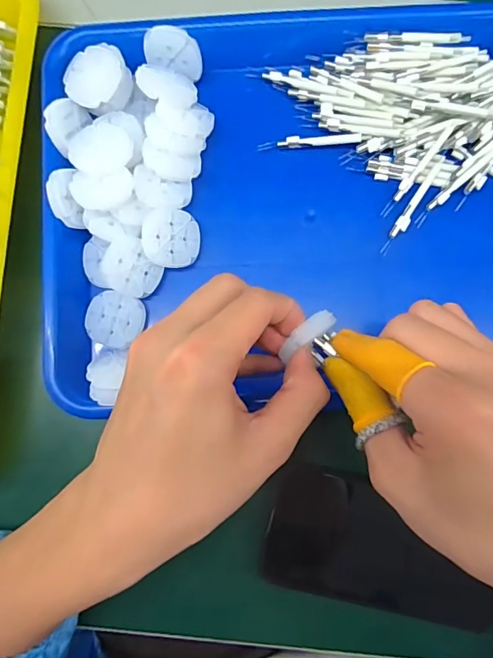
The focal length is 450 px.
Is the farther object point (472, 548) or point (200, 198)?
point (200, 198)

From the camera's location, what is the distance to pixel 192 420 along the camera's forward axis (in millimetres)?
175

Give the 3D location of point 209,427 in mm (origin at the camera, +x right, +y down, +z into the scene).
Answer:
(-14, 39, 178)

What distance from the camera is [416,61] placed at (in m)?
0.28

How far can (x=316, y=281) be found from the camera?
29.1cm

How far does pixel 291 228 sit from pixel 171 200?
78 millimetres

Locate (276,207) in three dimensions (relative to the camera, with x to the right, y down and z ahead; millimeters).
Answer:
(21, -79, 298)

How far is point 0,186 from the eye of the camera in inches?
11.41

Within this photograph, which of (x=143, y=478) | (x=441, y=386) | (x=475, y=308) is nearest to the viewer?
(x=441, y=386)

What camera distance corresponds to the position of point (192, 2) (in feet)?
1.17

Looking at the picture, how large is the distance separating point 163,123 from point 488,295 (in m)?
0.23

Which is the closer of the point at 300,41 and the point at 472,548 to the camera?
the point at 472,548

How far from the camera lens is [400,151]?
0.29 m

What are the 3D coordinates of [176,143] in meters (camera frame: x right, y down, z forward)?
(-0.042, -0.113, 0.285)

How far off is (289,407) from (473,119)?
0.738 feet

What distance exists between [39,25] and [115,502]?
29.6 centimetres

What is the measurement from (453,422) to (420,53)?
9.56 inches

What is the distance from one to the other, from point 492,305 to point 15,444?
32.5 cm

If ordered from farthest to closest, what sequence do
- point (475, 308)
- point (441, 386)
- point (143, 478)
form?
point (475, 308)
point (143, 478)
point (441, 386)

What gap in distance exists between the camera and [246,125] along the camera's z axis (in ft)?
0.99

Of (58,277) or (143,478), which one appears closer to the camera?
(143,478)

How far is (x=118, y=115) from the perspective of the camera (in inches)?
11.65

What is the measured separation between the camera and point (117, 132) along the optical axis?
0.945ft
